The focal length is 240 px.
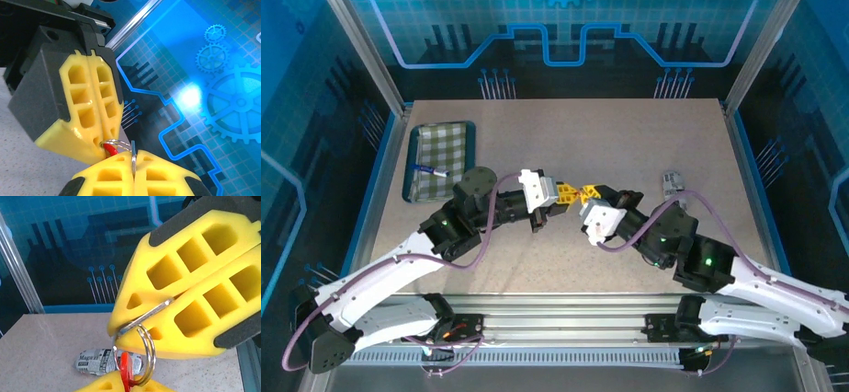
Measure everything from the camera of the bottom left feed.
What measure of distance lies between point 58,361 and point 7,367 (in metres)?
0.150

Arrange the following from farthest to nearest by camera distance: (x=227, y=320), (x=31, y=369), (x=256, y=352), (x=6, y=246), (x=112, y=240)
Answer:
(x=6, y=246), (x=112, y=240), (x=31, y=369), (x=256, y=352), (x=227, y=320)

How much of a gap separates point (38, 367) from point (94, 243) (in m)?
0.386

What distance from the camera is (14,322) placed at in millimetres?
822

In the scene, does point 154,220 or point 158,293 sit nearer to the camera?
point 158,293

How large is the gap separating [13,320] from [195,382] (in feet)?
2.117

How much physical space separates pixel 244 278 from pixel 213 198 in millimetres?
31

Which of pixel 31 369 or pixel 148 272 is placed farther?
pixel 31 369

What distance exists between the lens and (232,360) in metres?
0.511

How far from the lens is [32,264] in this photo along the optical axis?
0.821 meters

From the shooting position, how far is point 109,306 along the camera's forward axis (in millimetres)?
828

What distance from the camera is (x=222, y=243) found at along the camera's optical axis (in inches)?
3.48

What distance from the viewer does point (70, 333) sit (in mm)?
709

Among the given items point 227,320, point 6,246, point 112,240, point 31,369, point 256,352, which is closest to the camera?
point 227,320

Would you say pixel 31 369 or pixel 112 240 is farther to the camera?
pixel 112 240

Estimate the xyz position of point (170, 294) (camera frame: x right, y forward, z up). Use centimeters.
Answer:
(1.4, 8.3, 0.0)

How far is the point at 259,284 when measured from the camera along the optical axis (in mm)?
83

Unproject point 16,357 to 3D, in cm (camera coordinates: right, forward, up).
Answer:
(-32.5, 65.7, -18.1)

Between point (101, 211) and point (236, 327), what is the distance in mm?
644

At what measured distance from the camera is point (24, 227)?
0.749 meters

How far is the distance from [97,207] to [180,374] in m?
0.482

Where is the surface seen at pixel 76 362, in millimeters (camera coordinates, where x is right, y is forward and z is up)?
(-130, 560, -164)

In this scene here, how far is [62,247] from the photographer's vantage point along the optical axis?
0.757 m
